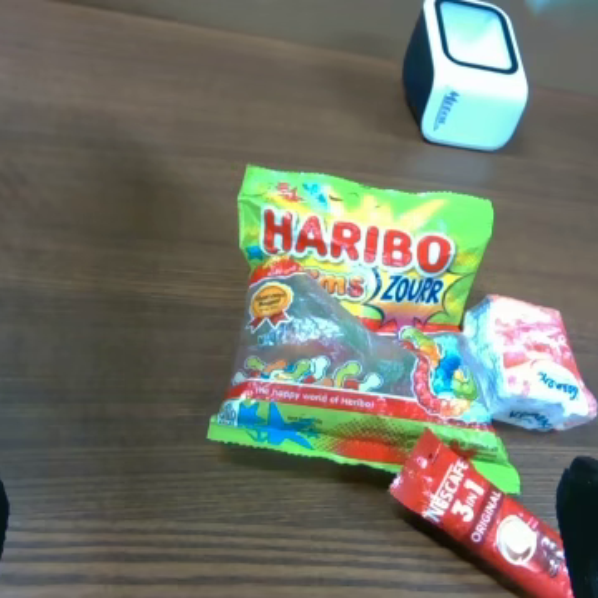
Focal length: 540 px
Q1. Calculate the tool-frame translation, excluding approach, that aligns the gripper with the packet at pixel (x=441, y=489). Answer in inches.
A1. Right 2.6 in, then down 3.8 in

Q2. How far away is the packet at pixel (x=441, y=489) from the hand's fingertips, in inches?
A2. About 6.0 in

